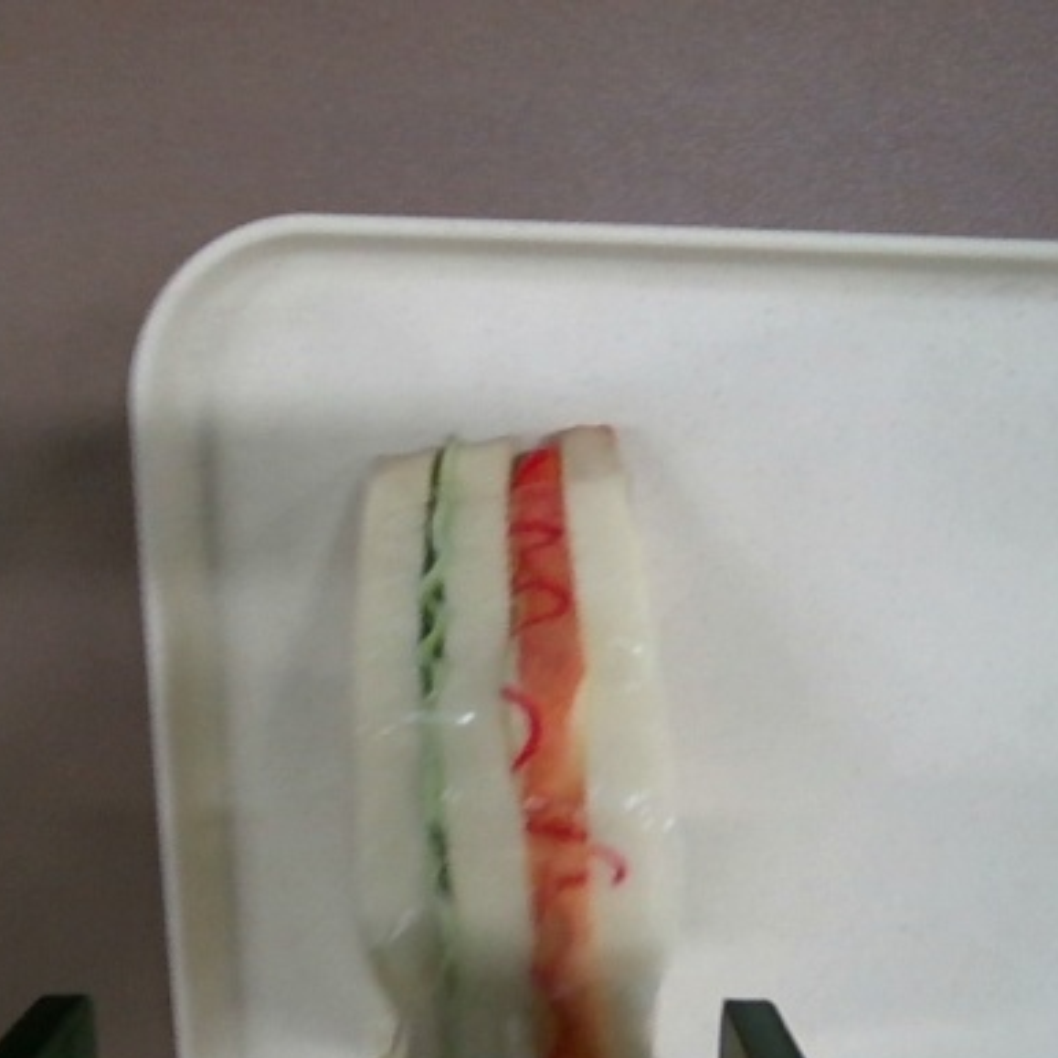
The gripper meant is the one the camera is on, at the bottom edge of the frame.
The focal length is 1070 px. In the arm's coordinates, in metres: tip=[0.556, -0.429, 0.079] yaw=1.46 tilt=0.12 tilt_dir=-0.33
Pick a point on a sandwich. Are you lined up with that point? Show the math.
Sandwich: at (516, 848)
Going straight down, the gripper lands at: (416, 1012)
Offset right in the picture ≈ 0.016 m
Offset up in the picture ≈ 0.028 m
Picture right, in the arm's axes = (cos(yaw), sin(yaw)) = (cos(1.46), sin(1.46)) = (0.111, 0.994)
Picture up, in the arm's axes = (-sin(yaw), cos(yaw)) = (-0.994, 0.111)
Move = offset right × picture right + offset up × picture up = 0.016 × (0.111, 0.994) + 0.028 × (-0.994, 0.111) = (-0.026, 0.019) m
Target = tip + move = (0.556, -0.429) + (-0.026, 0.019) = (0.530, -0.410) m
Distance to move = √((-0.026)² + 0.019²) = 0.032 m
Lined up (within 0.02 m)? 0.032 ≥ 0.02, so no
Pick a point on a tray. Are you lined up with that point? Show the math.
Tray: at (979, 549)
Going straight down, the gripper lands at: (416, 1012)
Offset right in the picture ≈ 0.110 m
Offset up in the picture ≈ 0.059 m
Picture right, in the arm's axes = (cos(yaw), sin(yaw)) = (cos(1.46), sin(1.46)) = (0.111, 0.994)
Picture up, in the arm's axes = (-sin(yaw), cos(yaw)) = (-0.994, 0.111)
Move = offset right × picture right + offset up × picture up = 0.110 × (0.111, 0.994) + 0.059 × (-0.994, 0.111) = (-0.046, 0.116) m
Target = tip + move = (0.556, -0.429) + (-0.046, 0.116) = (0.510, -0.313) m
Distance to move = √((-0.046)² + 0.116²) = 0.125 m
Lined up (within 0.02 m)? 0.125 ≥ 0.02, so no
